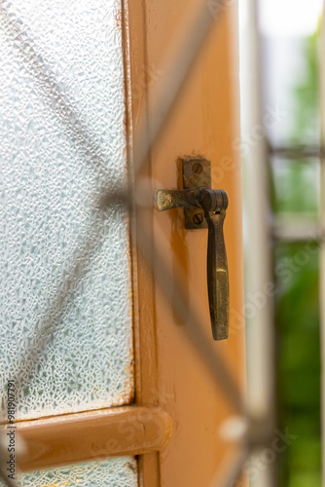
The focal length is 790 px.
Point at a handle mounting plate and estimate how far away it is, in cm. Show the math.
Pixel: (194, 180)
Edge pixels: (195, 229), (196, 157)
Size in pixels = √((196 - 195)² + (229 - 157)²) = 72 px
Actual size ≈ 5.1 cm
Distance from the camera = focal length · actual size / size in pixels = 790 · 5.1 / 72 = 56.0 cm
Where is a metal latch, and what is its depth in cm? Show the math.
Pixel: (214, 224)
Edge pixels: (187, 158), (226, 337)
Size in pixels = √((226 - 187)² + (337 - 158)²) = 183 px
Actual size ≈ 12.6 cm
Distance from the camera = focal length · actual size / size in pixels = 790 · 12.6 / 183 = 54.4 cm
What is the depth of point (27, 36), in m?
0.53
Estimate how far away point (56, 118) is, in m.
0.54
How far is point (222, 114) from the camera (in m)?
0.58
